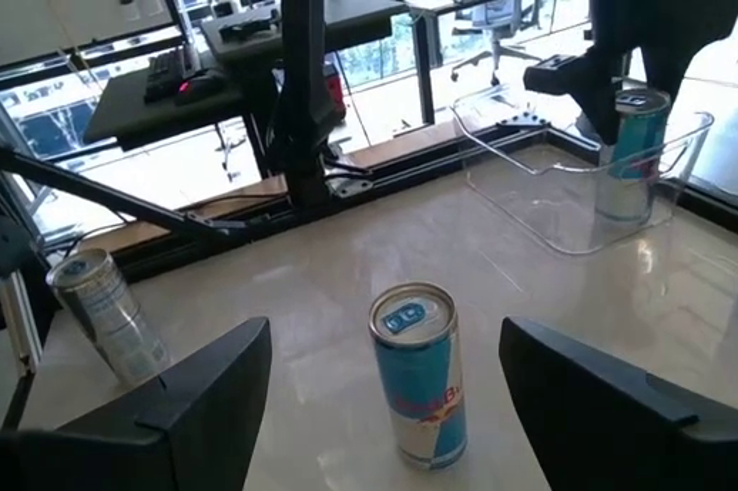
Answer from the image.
the blue can at column 418, row 373 breadth:
5.0 cm
the tilted silver can at column 108, row 308 vs the blue can at column 418, row 373 closest:
The blue can
